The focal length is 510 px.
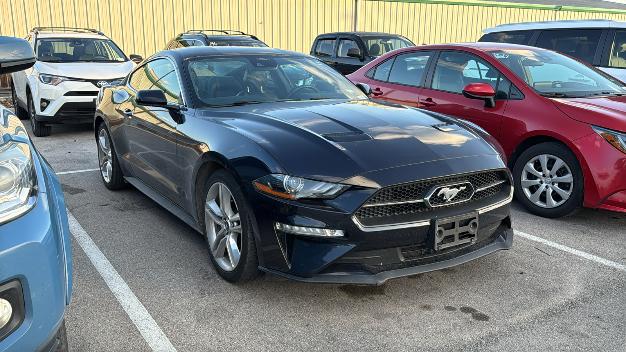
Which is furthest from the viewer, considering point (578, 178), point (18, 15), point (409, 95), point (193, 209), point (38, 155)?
point (18, 15)

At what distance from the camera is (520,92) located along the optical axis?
4863mm

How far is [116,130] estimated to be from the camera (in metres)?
4.95

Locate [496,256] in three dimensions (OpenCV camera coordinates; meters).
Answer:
(1.32, 0.58, 3.65)

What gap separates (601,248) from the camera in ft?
12.6

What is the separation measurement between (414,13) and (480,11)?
3323mm

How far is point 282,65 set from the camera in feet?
14.2

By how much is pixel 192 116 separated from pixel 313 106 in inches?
34.9

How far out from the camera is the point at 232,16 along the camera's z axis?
55.9 feet

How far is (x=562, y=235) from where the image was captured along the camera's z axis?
4.14 meters

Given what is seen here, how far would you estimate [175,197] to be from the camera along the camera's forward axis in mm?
3928

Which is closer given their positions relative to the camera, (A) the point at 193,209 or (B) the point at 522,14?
(A) the point at 193,209

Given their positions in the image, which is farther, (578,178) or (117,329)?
(578,178)

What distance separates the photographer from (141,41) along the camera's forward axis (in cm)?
1577

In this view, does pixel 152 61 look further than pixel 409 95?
No

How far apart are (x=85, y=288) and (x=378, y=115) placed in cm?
223

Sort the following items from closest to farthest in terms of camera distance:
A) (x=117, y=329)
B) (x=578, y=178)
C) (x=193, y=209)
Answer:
(x=117, y=329) < (x=193, y=209) < (x=578, y=178)

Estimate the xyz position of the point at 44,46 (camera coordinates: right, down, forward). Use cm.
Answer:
(-492, -238, 927)

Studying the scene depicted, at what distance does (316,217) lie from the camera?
2.66 metres

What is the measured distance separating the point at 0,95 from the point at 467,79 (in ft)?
39.0

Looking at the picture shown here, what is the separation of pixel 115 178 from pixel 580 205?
4.40m

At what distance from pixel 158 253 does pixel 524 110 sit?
11.5 feet

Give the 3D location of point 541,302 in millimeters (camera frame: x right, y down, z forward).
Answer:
(1358, 751, 3010)
